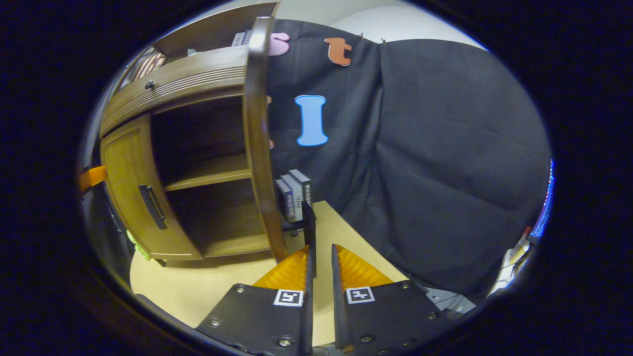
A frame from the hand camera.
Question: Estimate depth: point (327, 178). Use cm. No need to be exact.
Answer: 89cm

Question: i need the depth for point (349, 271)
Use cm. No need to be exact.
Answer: 9cm

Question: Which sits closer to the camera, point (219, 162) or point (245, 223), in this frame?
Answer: Point (219, 162)

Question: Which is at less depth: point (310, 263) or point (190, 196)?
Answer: Point (310, 263)

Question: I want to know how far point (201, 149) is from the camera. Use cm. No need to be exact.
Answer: 47cm

